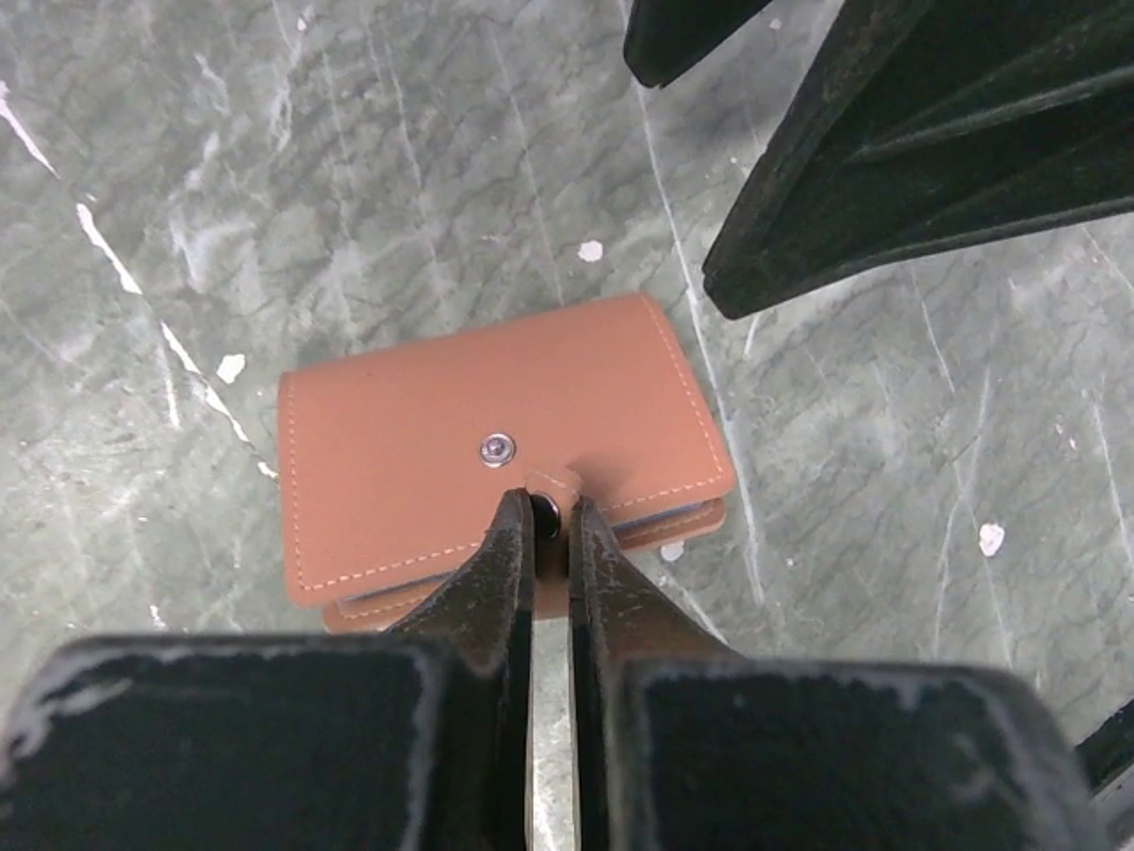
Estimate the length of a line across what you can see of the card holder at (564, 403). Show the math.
True size ≈ 10.4 cm
Edge pixels: (282, 511), (708, 409)
Apparent size = √((708 − 282)² + (511 − 409)²) = 438 px
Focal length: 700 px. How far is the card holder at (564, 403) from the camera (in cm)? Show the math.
Depth = focal length × true size / apparent size = 700 × 10.4 / 438 = 16.6 cm
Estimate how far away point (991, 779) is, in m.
0.030
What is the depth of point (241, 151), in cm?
20.4
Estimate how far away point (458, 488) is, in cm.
16.0
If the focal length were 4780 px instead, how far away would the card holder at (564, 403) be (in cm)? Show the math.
Depth = focal length × true size / apparent size = 4780 × 10.4 / 438 = 113.5 cm
